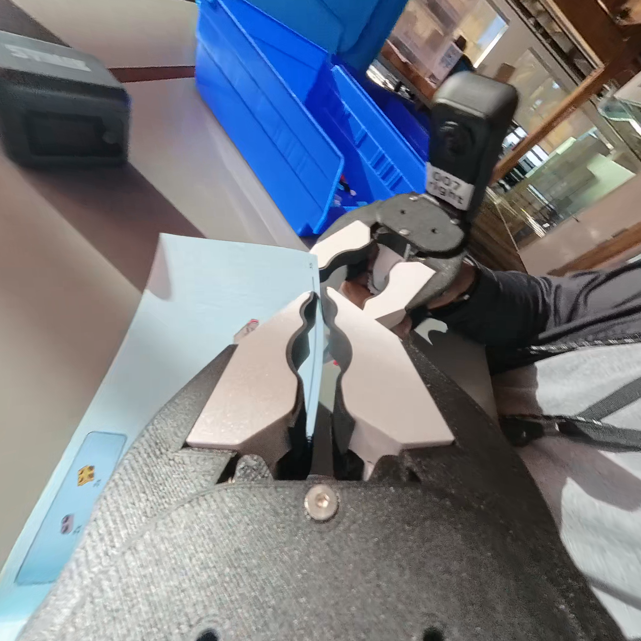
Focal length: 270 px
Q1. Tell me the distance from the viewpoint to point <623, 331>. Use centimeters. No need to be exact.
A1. 28 centimeters

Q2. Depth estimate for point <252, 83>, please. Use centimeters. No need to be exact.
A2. 28 centimeters

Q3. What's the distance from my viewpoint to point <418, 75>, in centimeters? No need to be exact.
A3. 132 centimeters

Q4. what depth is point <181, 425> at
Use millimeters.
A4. 68 millimeters

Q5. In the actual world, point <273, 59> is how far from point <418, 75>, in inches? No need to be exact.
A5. 53 inches

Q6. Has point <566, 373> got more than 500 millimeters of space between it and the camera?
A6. nope

